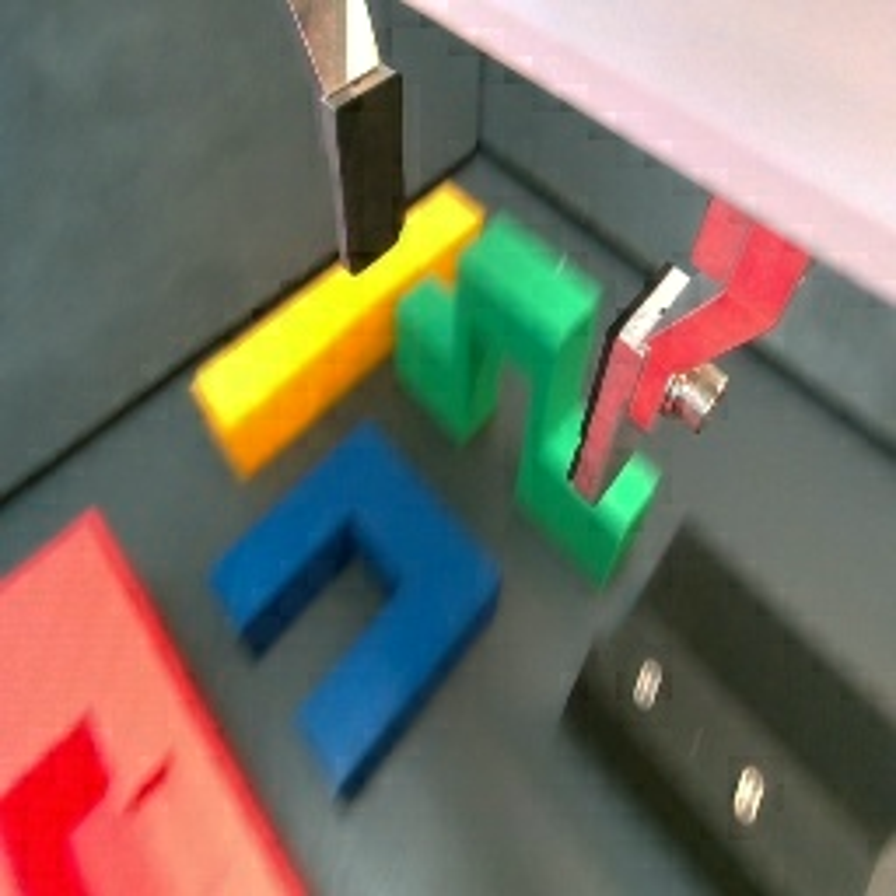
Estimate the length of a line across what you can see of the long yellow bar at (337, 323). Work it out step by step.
Actual size ≈ 20.4 cm
Opposite edges: (215, 432), (474, 202)
Size in pixels = sqrt((474 - 215)^2 + (432 - 202)^2) = 346 px
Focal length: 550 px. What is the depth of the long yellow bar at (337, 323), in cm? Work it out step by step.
Depth = focal length * actual size / size in pixels = 550 * 20.4 / 346 = 32.4 cm
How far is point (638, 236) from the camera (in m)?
0.40
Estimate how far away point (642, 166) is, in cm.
39.7
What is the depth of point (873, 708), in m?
0.22
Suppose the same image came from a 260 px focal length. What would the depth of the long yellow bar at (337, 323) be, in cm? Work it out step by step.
Depth = focal length * actual size / size in pixels = 260 * 20.4 / 346 = 15.3 cm
